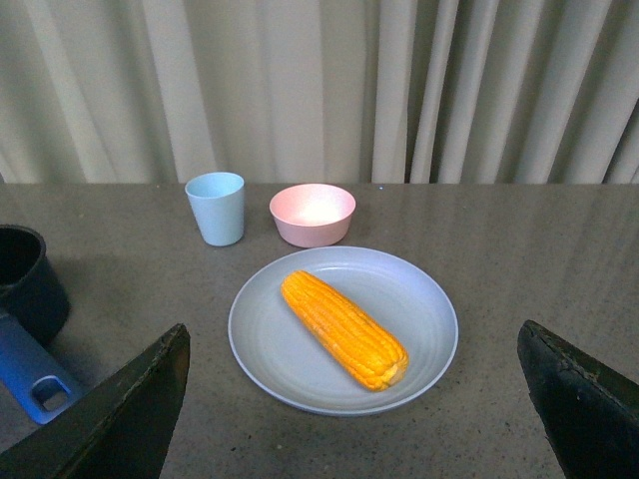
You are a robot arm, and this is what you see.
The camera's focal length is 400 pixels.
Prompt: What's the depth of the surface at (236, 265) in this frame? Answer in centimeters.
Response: 50.9cm

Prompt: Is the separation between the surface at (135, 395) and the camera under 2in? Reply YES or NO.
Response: NO

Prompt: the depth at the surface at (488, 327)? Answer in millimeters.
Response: 414mm

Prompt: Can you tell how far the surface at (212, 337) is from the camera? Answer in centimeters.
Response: 40.6cm

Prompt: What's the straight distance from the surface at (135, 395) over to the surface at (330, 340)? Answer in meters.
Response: 0.292m

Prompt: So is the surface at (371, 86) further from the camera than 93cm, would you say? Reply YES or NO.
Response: NO

